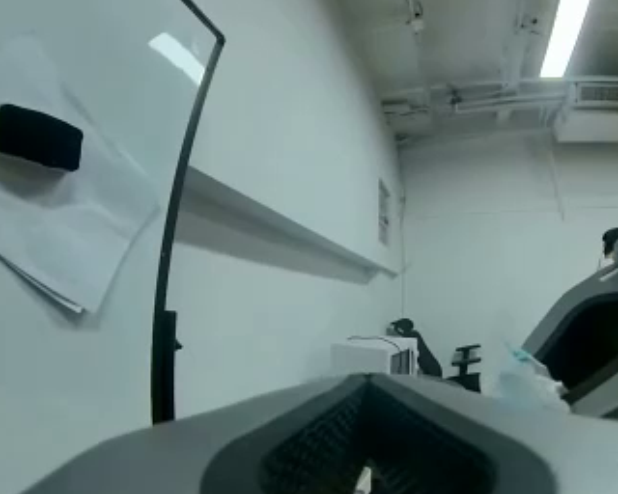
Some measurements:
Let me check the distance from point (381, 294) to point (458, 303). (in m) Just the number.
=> 0.90
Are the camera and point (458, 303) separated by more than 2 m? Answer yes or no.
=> Yes
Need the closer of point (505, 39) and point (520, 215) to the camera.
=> point (505, 39)
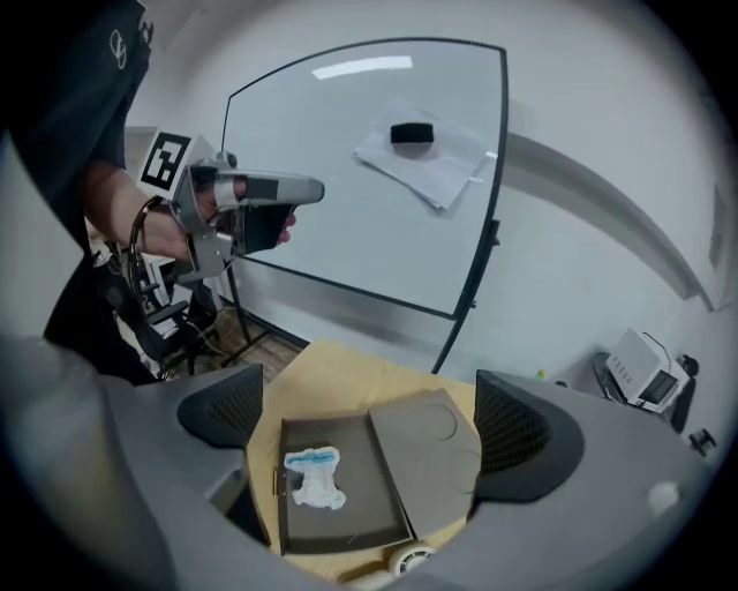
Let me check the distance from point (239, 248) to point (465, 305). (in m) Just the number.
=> 0.58
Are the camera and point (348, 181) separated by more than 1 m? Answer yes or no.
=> No
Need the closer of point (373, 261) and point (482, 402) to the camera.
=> point (482, 402)
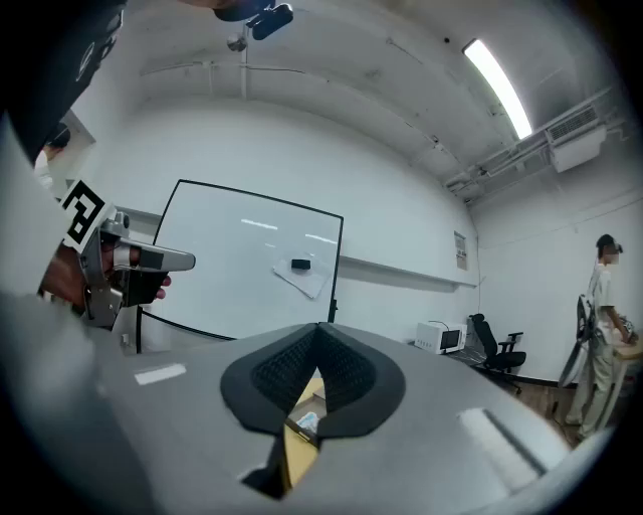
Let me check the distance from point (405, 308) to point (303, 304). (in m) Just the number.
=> 1.28
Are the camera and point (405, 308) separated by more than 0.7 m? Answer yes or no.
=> Yes
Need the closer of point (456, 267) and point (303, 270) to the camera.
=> point (303, 270)
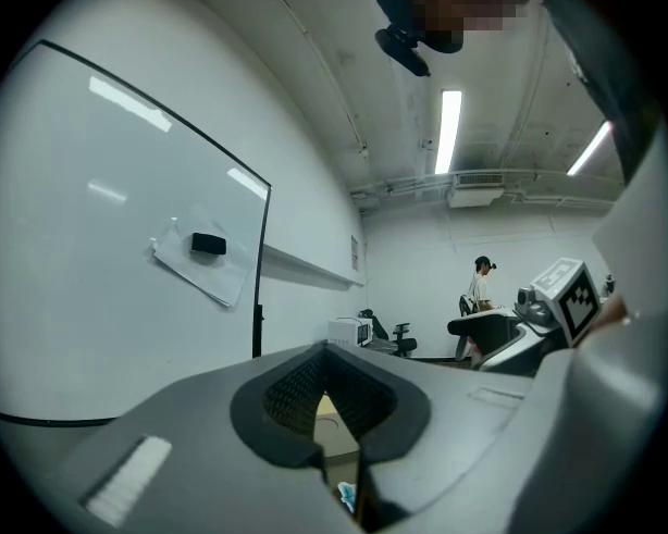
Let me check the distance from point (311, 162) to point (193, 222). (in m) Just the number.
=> 1.63
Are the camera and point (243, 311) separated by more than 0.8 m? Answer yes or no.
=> No
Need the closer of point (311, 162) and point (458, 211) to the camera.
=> point (311, 162)
